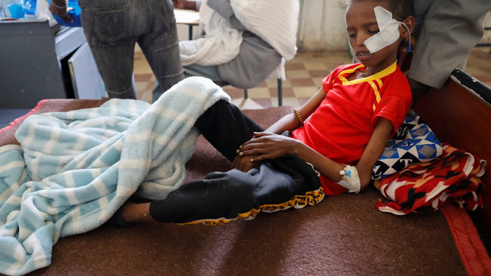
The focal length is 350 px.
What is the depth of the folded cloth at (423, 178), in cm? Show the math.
Endpoints: (374, 181), (484, 173)
Real size ~ 27.2 cm
Size in pixels = sqrt((484 - 374)**2 + (181 - 173)**2) = 110 px
Distance = focal length * real size / size in pixels = 350 * 27.2 / 110 = 86.5 cm
